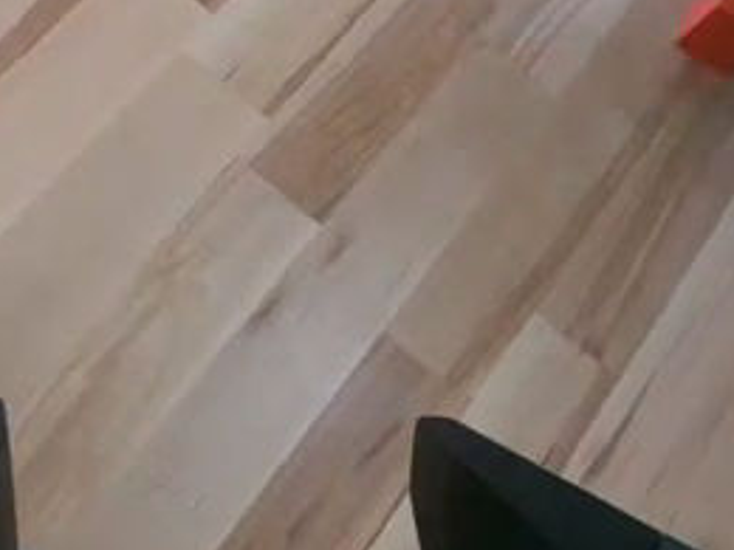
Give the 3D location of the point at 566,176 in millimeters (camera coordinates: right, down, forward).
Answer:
(83, -42, 415)

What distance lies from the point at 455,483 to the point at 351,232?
0.28 meters

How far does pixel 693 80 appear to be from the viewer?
45.3cm

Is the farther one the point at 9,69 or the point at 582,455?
the point at 582,455

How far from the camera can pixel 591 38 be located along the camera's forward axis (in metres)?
0.44

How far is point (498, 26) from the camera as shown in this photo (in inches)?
16.81

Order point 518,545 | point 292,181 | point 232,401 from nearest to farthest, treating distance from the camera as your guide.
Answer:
1. point 518,545
2. point 232,401
3. point 292,181

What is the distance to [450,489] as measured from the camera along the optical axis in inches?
3.72

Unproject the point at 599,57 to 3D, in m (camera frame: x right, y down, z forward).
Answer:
(0.102, -0.098, 0.440)

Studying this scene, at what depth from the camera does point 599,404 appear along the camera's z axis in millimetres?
387

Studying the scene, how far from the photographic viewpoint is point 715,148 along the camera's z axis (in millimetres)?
446

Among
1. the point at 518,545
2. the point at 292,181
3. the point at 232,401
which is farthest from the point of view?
the point at 292,181

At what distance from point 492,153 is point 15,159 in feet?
0.65

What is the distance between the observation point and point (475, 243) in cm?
39.0

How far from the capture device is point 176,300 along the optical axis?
1.118 feet

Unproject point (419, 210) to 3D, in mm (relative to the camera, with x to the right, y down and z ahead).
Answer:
(20, -26, 386)

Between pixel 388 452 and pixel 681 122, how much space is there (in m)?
0.21

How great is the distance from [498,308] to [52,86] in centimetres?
20.0

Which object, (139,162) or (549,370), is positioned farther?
(549,370)

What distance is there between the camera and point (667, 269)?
417 mm

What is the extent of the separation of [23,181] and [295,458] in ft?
0.48

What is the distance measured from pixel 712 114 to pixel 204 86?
0.770ft

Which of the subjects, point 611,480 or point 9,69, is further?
point 611,480
